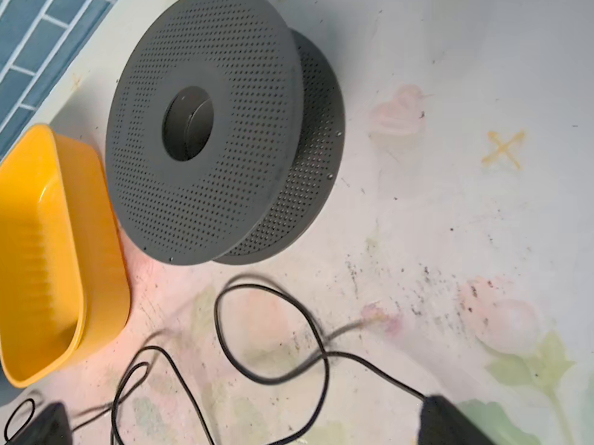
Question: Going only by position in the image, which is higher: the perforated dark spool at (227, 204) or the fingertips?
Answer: The perforated dark spool at (227, 204)

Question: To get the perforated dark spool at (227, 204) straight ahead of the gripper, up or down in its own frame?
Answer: Down

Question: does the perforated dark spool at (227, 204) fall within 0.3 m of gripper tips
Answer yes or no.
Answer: Yes

